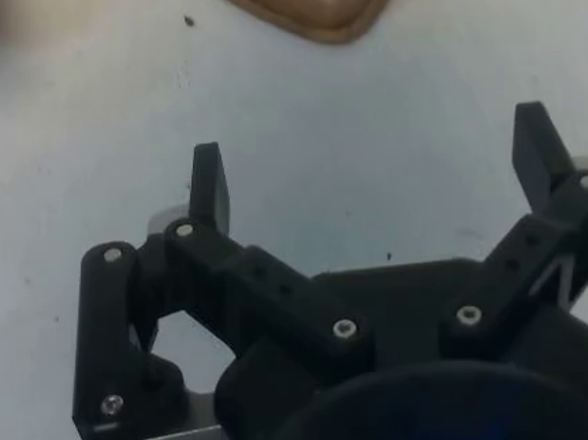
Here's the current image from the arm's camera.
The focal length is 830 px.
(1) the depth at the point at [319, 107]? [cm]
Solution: 40.1
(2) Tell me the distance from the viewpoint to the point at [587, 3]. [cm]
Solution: 36.1
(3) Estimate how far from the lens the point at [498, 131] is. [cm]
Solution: 40.2
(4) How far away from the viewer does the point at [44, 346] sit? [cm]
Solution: 52.6
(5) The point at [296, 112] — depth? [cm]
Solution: 40.5
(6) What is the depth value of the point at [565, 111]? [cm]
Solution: 39.3
